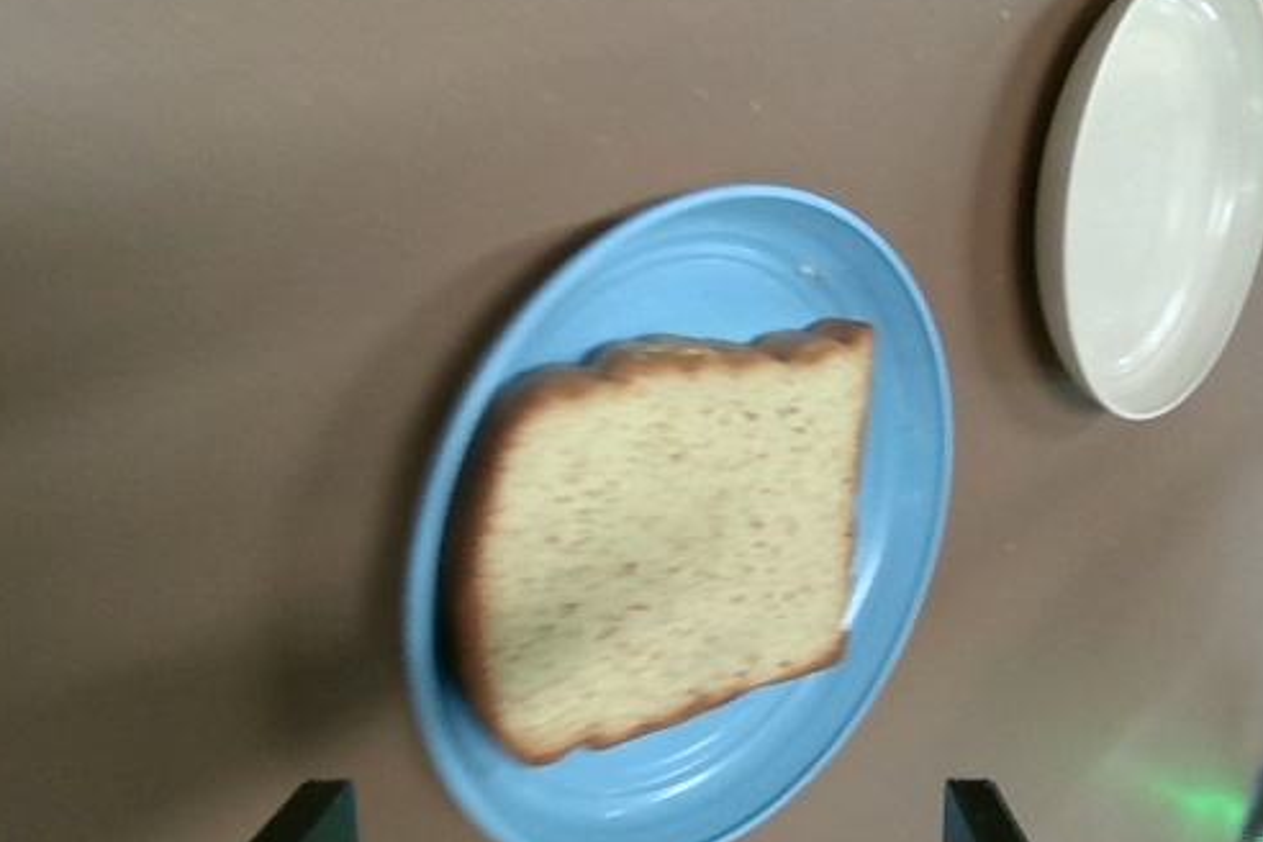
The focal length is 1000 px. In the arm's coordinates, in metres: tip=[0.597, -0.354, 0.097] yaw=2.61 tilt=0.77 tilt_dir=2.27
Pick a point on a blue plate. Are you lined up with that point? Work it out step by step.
Blue plate: at (886, 350)
Going straight down, the gripper lands at: (415, 616)
Gap right in the image ≈ 0.168 m
Gap up in the image ≈ 0.030 m
Image right, in the arm's axes = (cos(yaw), sin(yaw)) = (cos(2.61), sin(2.61)) = (-0.862, 0.507)
Image up, in the arm's axes = (-sin(yaw), cos(yaw)) = (-0.507, -0.862)
Move = gap right × image right + gap up × image up = 0.168 × (-0.862, 0.507) + 0.030 × (-0.507, -0.862) = (-0.160, 0.059) m
Goal = tip + move = (0.597, -0.354) + (-0.160, 0.059) = (0.437, -0.295) m
Length of the move = √((-0.160)² + 0.059²) = 0.171 m
Lined up (within 0.02 m)? 0.171 ≥ 0.02, so no
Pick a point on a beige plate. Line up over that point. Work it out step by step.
Beige plate: at (1156, 186)
Going straight down, the gripper lands at: (415, 616)
Gap right in the image ≈ 0.372 m
Gap up in the image ≈ 0.068 m
Image right, in the arm's axes = (cos(yaw), sin(yaw)) = (cos(2.61), sin(2.61)) = (-0.862, 0.507)
Image up, in the arm's axes = (-sin(yaw), cos(yaw)) = (-0.507, -0.862)
Move = gap right × image right + gap up × image up = 0.372 × (-0.862, 0.507) + 0.068 × (-0.507, -0.862) = (-0.355, 0.130) m
Goal = tip + move = (0.597, -0.354) + (-0.355, 0.130) = (0.242, -0.224) m
Length of the move = √((-0.355)² + 0.130²) = 0.378 m
Already lined up (within 0.02 m)? 0.378 ≥ 0.02, so no
